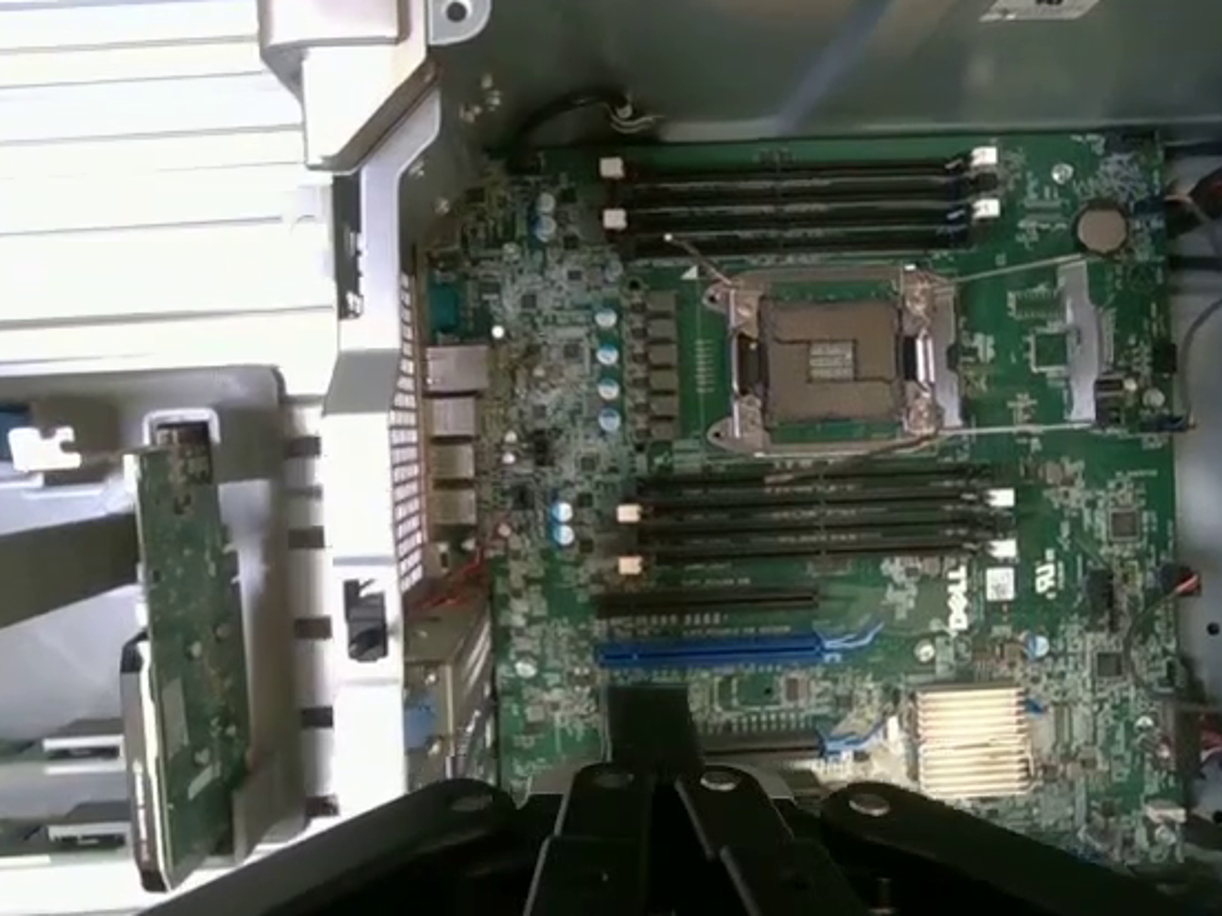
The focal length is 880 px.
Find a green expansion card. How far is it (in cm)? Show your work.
Location: (185, 670)
Edges: (172, 427), (193, 866)
Span in pixels = sqrt((193 - 172)**2 + (866 - 427)**2) = 440 px
Physical span ~ 16.2 cm
Depth = focal length * physical span / span in pixels = 880 * 16.2 / 440 = 32.4 cm
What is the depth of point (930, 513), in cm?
35.5
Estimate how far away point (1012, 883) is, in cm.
8.5
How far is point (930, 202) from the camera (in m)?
0.35
